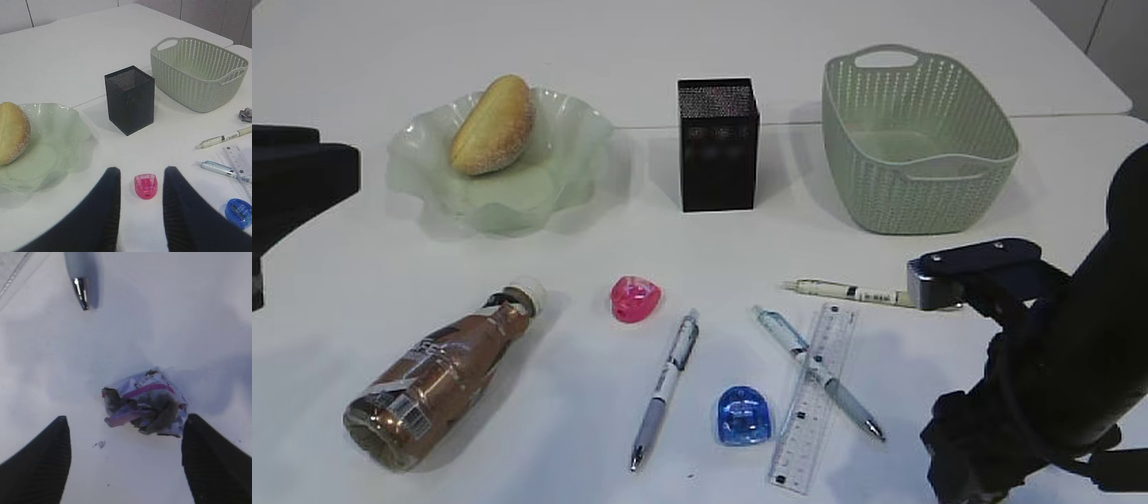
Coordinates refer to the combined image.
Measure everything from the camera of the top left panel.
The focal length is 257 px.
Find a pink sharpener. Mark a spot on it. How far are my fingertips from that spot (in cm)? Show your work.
Where the fingertips would meet: at (141, 185), depth ≈ 12.0 cm
Pink sharpener: at (146, 185), depth ≈ 40.9 cm
Ahead = object depth - fingertip depth = 40.9 - 12.0 = 28.9 cm
Right of the fingertips ≈ 1.3 cm
Down from the fingertips ≈ 7.7 cm
Total distance = √(ahead² + right² + down²) = √(28.9² + 1.3² + 7.7²) = 29.9 cm
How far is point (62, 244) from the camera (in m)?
0.063
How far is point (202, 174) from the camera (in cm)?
44.5
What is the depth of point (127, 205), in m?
0.402
